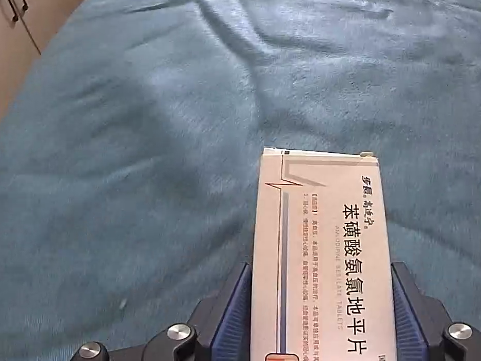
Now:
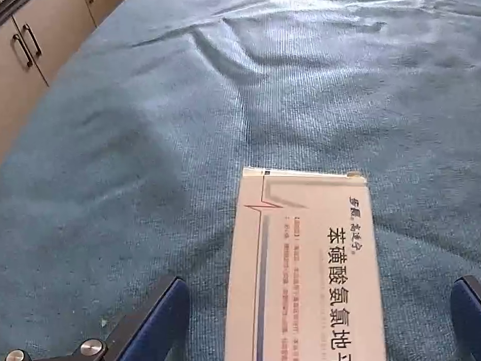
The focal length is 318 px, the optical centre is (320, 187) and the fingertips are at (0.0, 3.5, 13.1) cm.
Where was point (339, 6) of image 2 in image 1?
out of view
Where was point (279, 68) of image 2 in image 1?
[289, 50]
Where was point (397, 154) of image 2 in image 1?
[400, 150]
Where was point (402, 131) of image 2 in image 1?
[406, 127]
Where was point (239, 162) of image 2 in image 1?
[251, 147]
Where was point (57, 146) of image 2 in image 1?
[57, 119]
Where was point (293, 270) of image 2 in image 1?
[312, 243]
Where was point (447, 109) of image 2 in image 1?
[447, 107]
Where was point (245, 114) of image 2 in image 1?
[256, 97]
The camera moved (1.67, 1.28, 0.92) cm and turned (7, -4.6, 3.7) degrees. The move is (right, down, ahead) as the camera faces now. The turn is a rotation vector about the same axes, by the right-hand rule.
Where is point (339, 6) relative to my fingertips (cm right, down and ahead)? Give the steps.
Same point in image 1: out of view, so can't triangulate
Depth ≈ 25.0 cm
Right of the camera ≈ 1.7 cm
Down from the camera ≈ -16.1 cm
Offset = (right, down, depth) - fingertips = (1.7, -16.1, 25.0) - (0.0, 3.5, 13.1) = (1.7, -19.6, 11.9) cm
Between the fingers? no
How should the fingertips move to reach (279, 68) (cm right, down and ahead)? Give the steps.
Same point in image 1: (289, 50)
Lens distortion: large, but it mostly cancels out here
Without the rotation = (289, 50) rotated by (-7, 4.6, -3.7) degrees = (308, 96)
Disparity in x = 308 - 279 = 29 px
Pixels from centre = 308 - 320 = -12 px
Depth = (focal length * move right - pixels from centre * move ahead) / disparity = (318 * 1.67 - (-12) * 0.92) / 29 = (531.06 - (-11.04)) / 29 = 542.1 / 29 = 18.7 cm
Right of the camera ≈ -2.5 cm
Down from the camera ≈ -7.4 cm
Offset = (right, down, depth) - fingertips = (-2.5, -7.4, 18.7) - (0.0, 3.5, 13.1) = (-2.5, -10.9, 5.6) cm
Between the fingers? no
